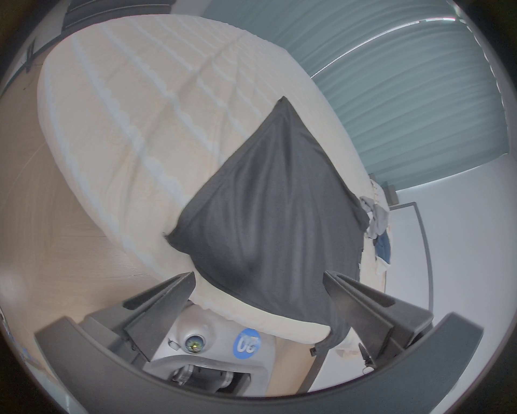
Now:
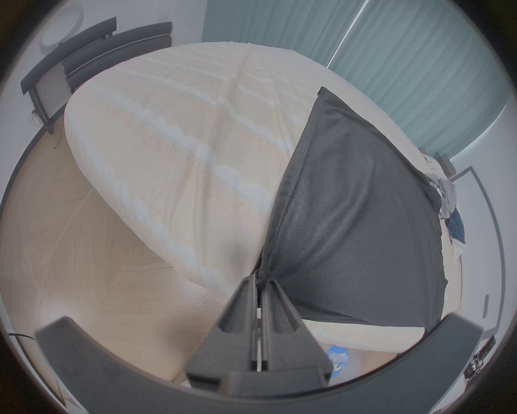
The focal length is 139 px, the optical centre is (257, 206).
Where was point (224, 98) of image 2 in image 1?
[177, 90]
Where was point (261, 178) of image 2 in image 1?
[179, 173]
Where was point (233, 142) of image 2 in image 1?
[167, 137]
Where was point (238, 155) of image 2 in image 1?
[167, 150]
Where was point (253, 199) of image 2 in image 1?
[168, 189]
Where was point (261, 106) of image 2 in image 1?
[208, 105]
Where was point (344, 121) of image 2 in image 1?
[287, 134]
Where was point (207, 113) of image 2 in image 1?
[155, 104]
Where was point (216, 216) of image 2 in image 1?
[137, 197]
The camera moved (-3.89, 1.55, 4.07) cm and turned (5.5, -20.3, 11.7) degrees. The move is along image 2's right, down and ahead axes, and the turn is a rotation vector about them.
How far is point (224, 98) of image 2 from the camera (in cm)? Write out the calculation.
In image 1: (177, 90)
Lens distortion: too large to triangulate
Depth by eye ≈ 15.2 cm
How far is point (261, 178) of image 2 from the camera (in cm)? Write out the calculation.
In image 1: (179, 173)
Lens distortion: too large to triangulate
Depth by eye ≈ 12.0 cm
